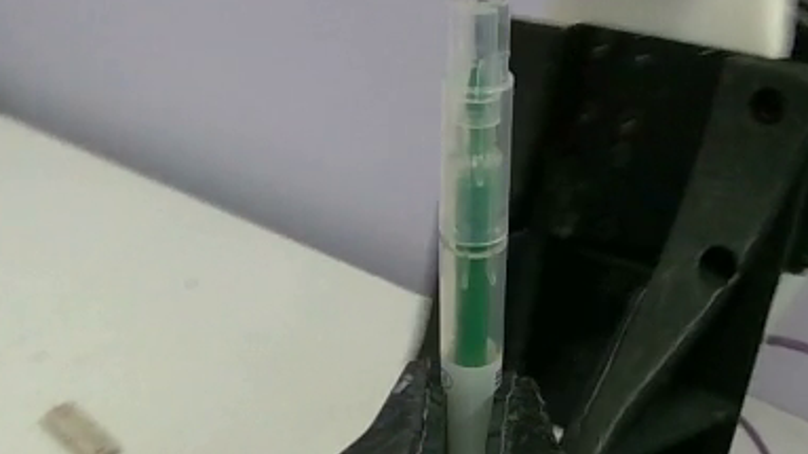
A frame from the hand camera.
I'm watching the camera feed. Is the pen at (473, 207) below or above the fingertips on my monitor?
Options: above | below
above

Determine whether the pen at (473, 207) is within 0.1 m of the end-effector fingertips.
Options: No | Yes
Yes

